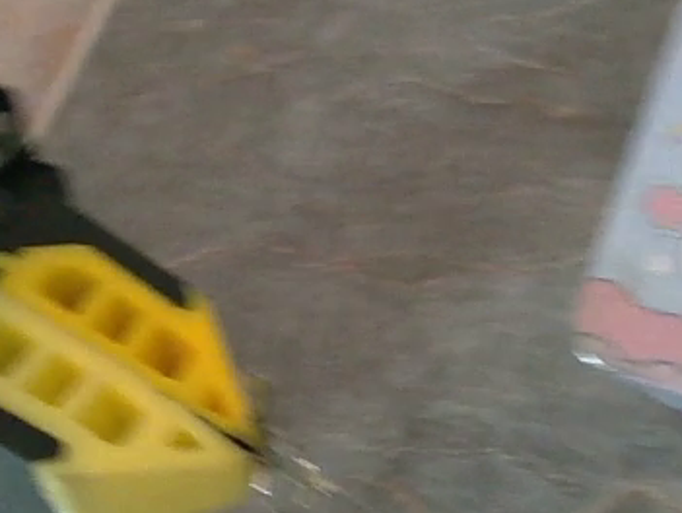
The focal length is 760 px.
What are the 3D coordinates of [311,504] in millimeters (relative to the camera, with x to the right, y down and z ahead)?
(-14, 114, 342)

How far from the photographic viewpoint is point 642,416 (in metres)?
0.276

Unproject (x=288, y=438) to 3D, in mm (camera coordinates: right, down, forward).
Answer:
(-26, 88, 362)

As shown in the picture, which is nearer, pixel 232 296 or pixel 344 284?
pixel 344 284

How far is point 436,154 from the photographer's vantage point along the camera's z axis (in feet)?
1.208

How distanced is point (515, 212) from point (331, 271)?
9.7 cm

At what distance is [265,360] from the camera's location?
38.7 centimetres

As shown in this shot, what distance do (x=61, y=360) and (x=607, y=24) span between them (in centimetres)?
28.7

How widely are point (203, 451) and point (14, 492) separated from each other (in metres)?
0.037

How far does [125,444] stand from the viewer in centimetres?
13.3

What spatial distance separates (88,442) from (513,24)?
0.996 ft

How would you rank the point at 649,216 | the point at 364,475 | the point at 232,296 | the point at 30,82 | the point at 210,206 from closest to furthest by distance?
the point at 649,216
the point at 364,475
the point at 232,296
the point at 210,206
the point at 30,82

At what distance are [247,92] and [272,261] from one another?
0.118 meters

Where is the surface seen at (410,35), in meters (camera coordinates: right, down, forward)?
(0.036, -0.113, 0.403)

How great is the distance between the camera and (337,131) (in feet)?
1.349

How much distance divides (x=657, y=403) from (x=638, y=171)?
9.4cm

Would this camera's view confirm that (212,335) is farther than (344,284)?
No

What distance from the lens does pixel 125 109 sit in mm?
538

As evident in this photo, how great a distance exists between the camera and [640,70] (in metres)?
0.323

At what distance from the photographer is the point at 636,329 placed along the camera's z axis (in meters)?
0.214

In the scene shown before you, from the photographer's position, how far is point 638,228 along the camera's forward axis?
0.223m

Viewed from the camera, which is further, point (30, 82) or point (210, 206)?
point (30, 82)

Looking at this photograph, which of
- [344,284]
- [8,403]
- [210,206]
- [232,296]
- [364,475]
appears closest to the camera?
[8,403]
